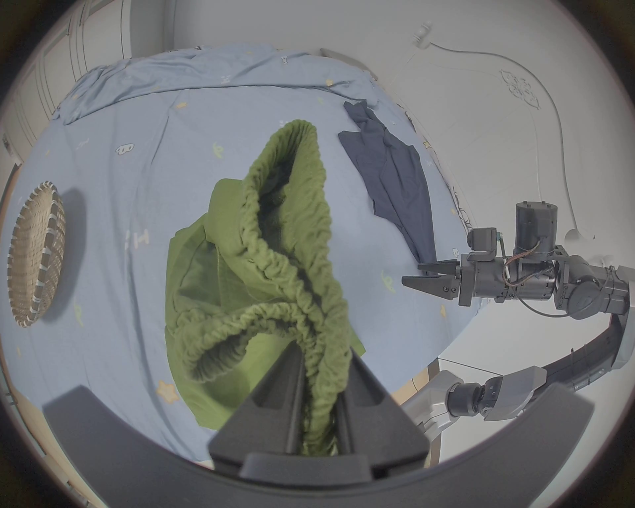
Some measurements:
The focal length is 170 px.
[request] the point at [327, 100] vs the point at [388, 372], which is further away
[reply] point at [327, 100]
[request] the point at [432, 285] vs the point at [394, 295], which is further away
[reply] point at [394, 295]
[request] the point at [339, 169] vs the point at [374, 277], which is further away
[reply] point at [339, 169]
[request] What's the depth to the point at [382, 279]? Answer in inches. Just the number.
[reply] 13.6
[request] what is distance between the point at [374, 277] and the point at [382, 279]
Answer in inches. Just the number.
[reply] 0.9
